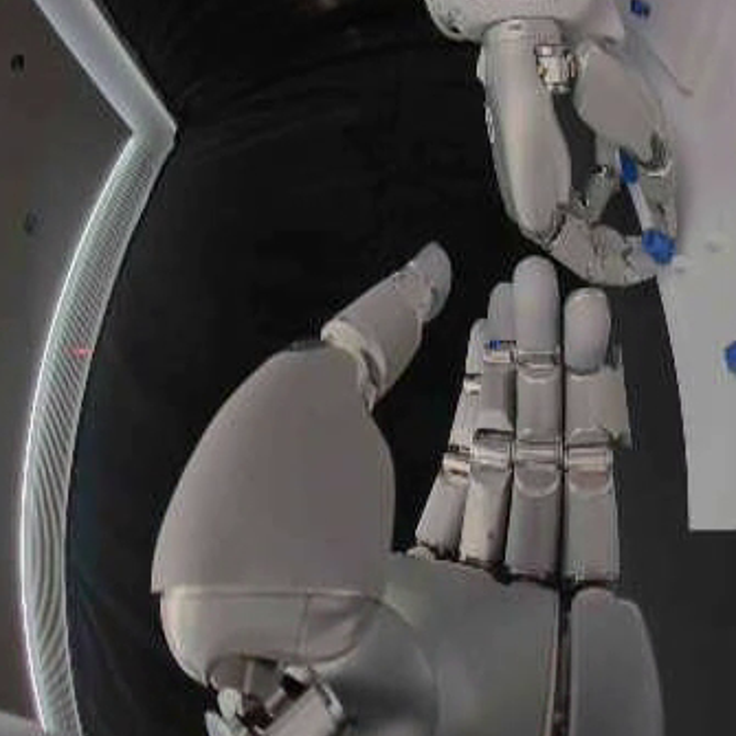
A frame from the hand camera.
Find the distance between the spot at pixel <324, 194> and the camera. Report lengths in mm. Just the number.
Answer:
935
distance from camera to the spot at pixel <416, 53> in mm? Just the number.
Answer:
1053
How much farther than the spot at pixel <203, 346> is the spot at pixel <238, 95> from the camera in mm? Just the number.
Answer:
531
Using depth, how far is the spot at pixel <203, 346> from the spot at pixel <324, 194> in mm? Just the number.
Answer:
566
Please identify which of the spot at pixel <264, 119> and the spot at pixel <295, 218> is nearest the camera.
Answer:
spot at pixel <295, 218>
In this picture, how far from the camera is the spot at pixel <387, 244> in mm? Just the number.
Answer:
778
